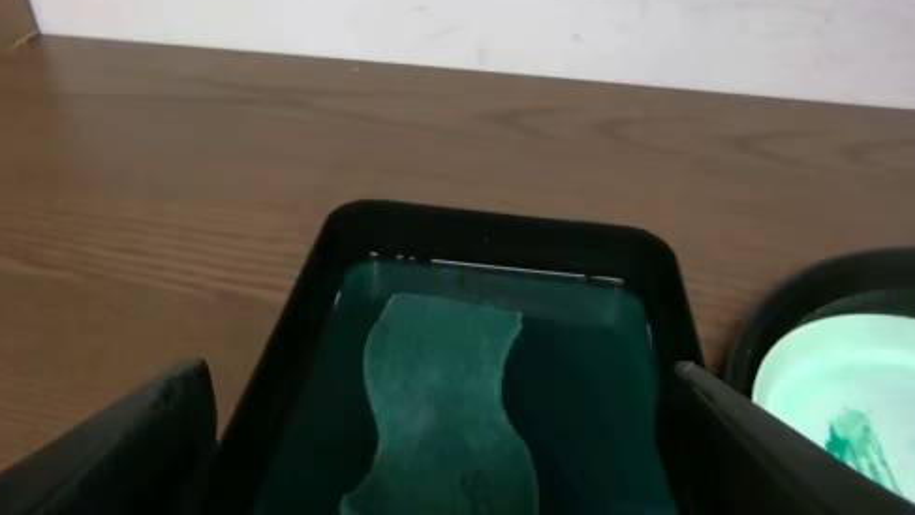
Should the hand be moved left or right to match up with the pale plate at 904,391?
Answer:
right
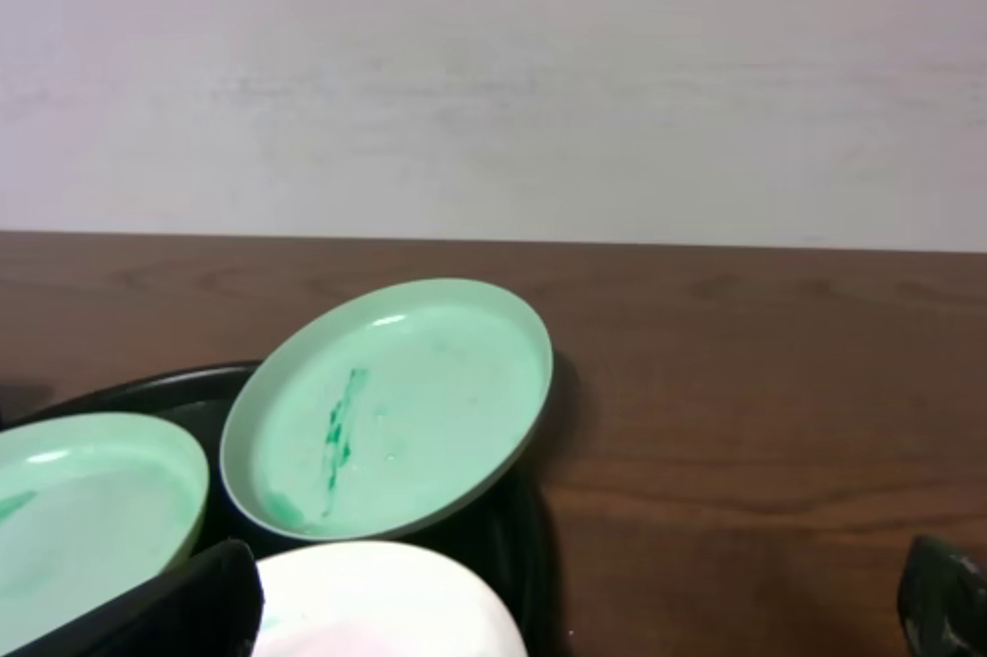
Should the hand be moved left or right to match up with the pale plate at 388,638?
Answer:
left
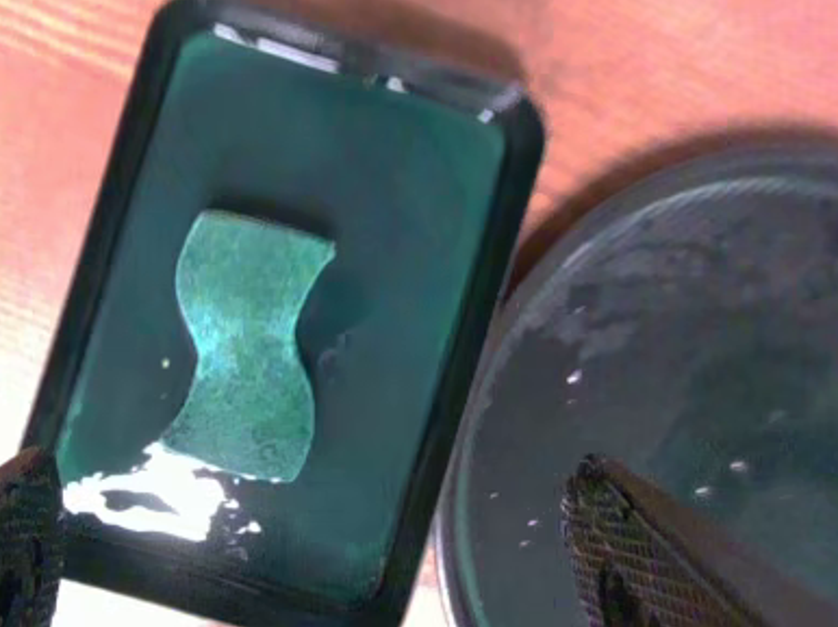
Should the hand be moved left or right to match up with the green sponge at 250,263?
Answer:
left
